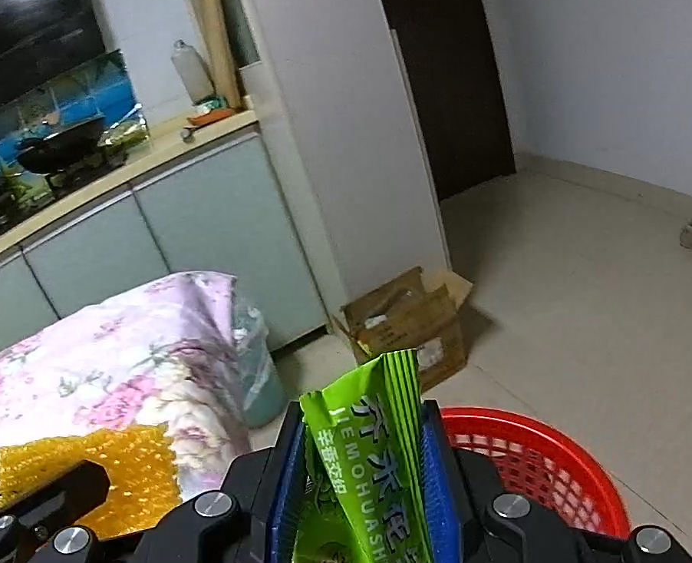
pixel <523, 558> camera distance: 59 mm
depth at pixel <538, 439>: 255 mm
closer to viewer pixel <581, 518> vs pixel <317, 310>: pixel <581, 518>
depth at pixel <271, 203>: 1334 mm
